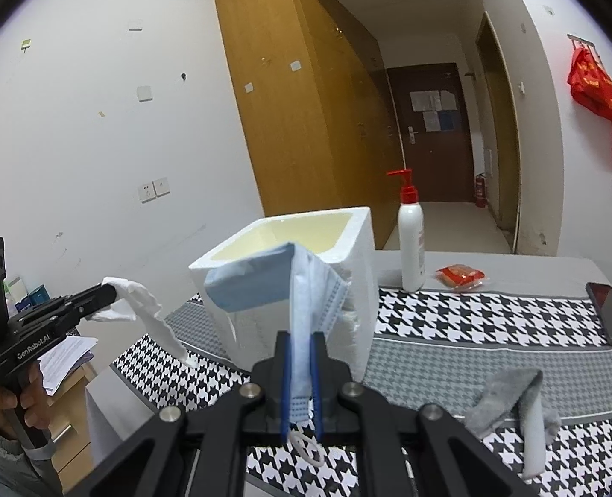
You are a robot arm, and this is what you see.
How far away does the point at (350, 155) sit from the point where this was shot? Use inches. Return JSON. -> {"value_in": 65.9}
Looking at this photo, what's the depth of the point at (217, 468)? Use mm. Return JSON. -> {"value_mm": 39}
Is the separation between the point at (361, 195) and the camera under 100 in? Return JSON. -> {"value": true}
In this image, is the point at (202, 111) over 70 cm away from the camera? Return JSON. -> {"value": true}
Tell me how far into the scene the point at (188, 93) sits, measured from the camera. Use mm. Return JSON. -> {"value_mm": 1211}
